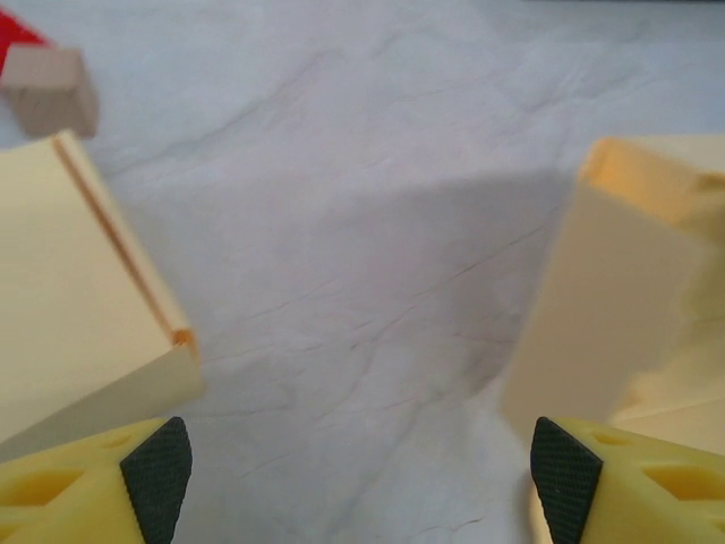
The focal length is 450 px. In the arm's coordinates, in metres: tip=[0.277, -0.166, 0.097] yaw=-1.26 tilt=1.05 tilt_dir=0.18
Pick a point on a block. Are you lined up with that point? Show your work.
Block: at (47, 85)
Going straight down, the gripper lands at: (310, 494)
Gap right in the picture ~ -0.130 m
Gap up in the picture ~ 0.157 m
Picture right, in the arm's axes = (cos(yaw), sin(yaw)) = (cos(-1.26), sin(-1.26)) = (0.306, -0.952)
Picture up, in the arm's axes = (-sin(yaw), cos(yaw)) = (0.952, 0.306)
Move = gap right * picture right + gap up * picture up = -0.130 * (0.306, -0.952) + 0.157 * (0.952, 0.306) = (0.110, 0.172) m
Target = tip + move = (0.277, -0.166) + (0.110, 0.172) = (0.387, 0.006) m
Length of the move = sqrt(0.110**2 + 0.172**2) = 0.204 m
Lined up (within 0.02 m)? 0.204 >= 0.02, so no
